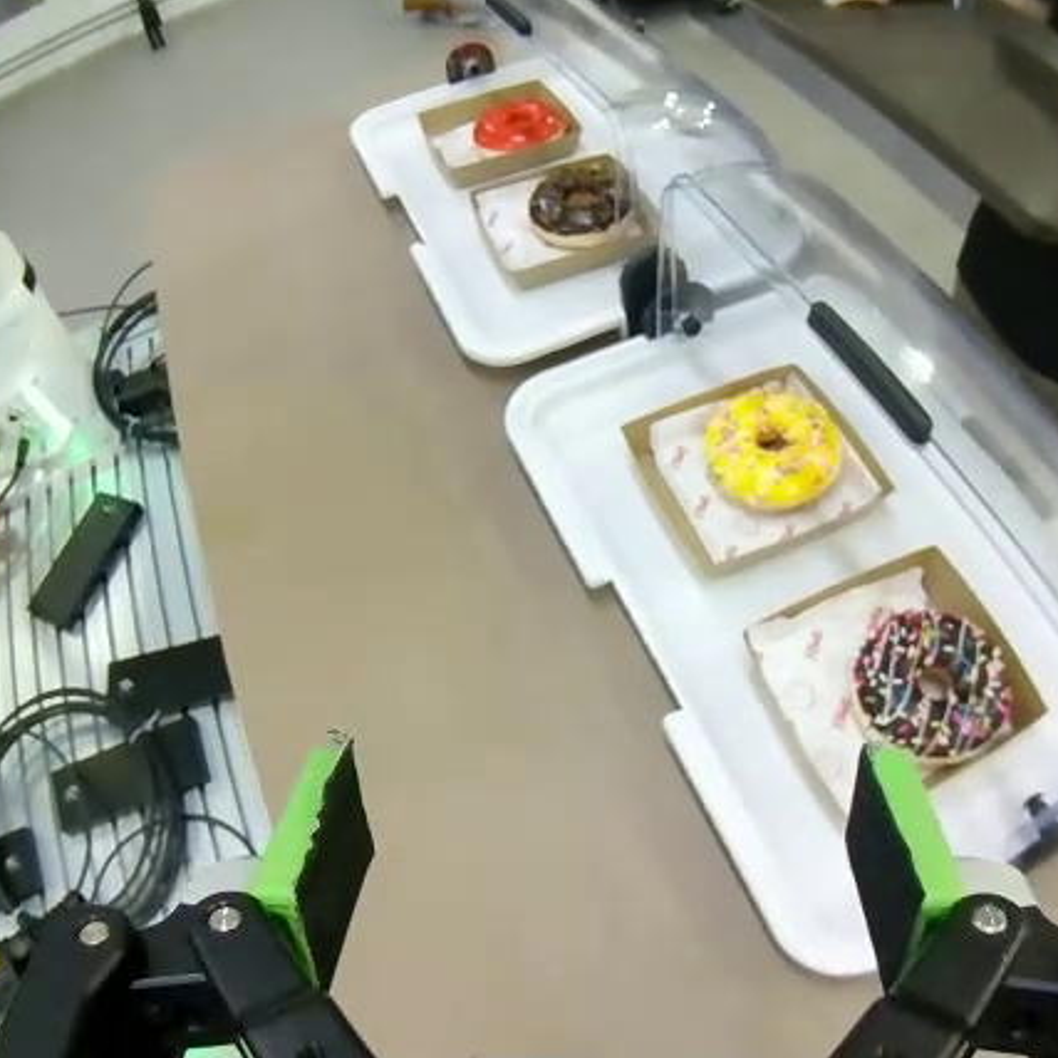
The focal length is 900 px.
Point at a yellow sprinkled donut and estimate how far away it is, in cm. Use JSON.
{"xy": [771, 442], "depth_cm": 61.8}
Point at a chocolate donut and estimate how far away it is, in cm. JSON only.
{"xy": [937, 702], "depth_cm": 47.3}
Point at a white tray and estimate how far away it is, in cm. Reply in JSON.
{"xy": [776, 821], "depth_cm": 47.6}
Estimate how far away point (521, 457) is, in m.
0.622
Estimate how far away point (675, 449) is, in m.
0.633
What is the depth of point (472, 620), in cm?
58.0
